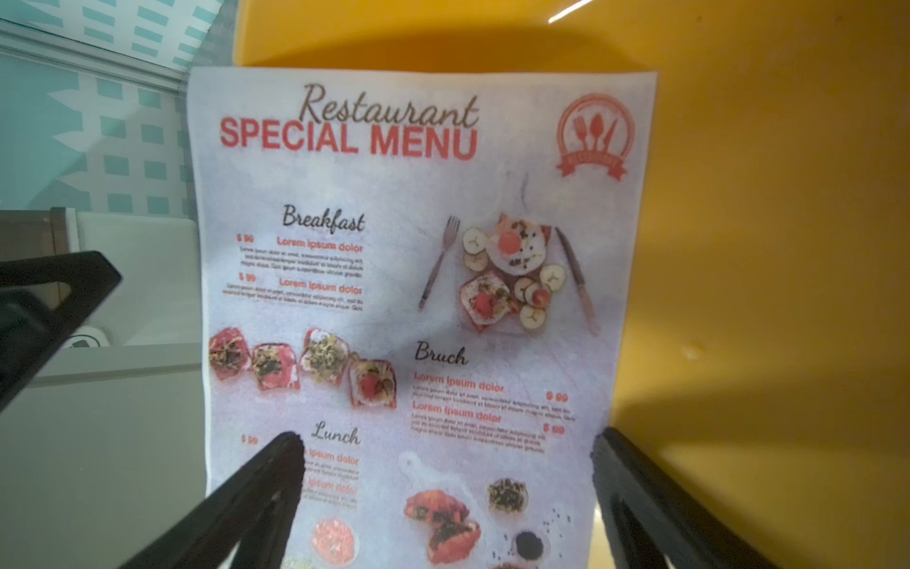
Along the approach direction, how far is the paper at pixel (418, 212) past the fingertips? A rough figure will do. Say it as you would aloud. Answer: Four centimetres.
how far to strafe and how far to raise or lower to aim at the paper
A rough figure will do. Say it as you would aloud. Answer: One centimetre left and six centimetres up.
